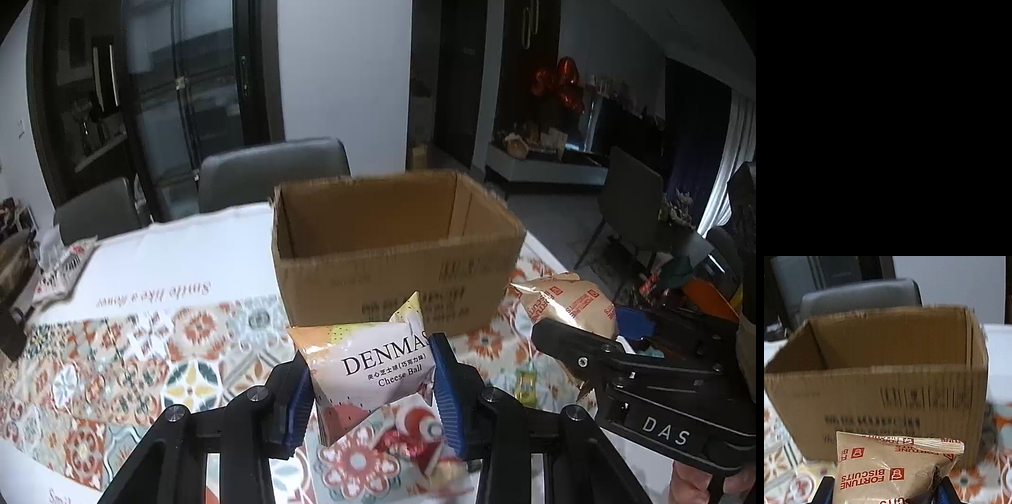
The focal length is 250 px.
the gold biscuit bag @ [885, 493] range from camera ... 85 millimetres
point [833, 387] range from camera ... 237 millimetres
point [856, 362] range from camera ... 394 millimetres
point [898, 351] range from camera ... 369 millimetres
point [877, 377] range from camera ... 219 millimetres
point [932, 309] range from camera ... 322 millimetres
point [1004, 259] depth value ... 1132 millimetres
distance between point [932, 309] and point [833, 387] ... 171 millimetres
